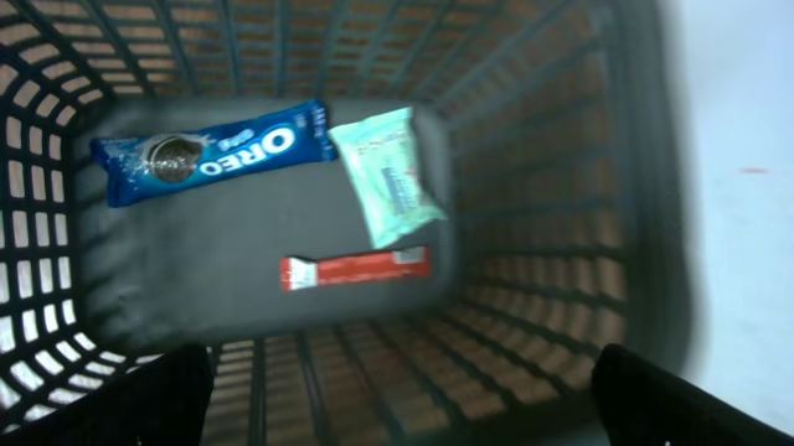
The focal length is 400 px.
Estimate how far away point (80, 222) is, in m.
0.341
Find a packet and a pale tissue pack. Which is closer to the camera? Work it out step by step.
Packet: pixel (161, 165), depth: about 34.5 cm
Pale tissue pack: pixel (376, 141), depth: about 41.0 cm
Depths: 34.5 < 41.0
Answer: packet
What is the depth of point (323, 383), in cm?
28.3
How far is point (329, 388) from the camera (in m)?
0.275
